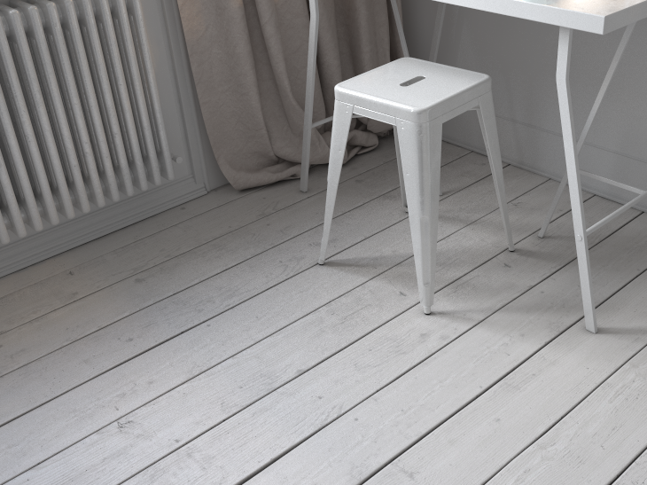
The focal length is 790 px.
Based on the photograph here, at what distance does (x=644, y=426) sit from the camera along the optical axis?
63.5 inches

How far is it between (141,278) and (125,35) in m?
0.68

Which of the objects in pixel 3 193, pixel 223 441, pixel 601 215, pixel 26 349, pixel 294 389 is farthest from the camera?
pixel 601 215

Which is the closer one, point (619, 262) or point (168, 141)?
point (619, 262)

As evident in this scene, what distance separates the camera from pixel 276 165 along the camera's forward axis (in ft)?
9.00

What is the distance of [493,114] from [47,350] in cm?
128

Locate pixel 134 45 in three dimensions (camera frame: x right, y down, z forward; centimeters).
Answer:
(-54, -57, 231)

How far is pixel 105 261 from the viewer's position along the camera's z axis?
2.38m

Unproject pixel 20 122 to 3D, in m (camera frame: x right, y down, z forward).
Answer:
(-0.80, -0.32, 2.14)

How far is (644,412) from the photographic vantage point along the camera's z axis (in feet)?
5.40

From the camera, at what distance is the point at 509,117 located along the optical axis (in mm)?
2678

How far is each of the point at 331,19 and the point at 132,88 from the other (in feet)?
2.31

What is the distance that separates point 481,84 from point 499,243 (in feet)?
1.77

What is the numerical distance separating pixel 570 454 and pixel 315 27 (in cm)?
137

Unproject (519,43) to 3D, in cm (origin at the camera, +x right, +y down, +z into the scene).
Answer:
(64, -65, 252)

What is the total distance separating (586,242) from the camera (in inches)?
71.3

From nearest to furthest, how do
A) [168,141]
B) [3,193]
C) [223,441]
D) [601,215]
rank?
[223,441] → [3,193] → [601,215] → [168,141]

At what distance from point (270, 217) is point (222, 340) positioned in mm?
633

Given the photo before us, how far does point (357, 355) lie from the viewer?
6.23 feet

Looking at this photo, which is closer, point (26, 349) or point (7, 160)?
point (26, 349)

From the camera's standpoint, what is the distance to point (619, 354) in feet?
5.97

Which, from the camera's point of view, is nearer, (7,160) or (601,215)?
(7,160)

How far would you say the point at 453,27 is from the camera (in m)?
2.72
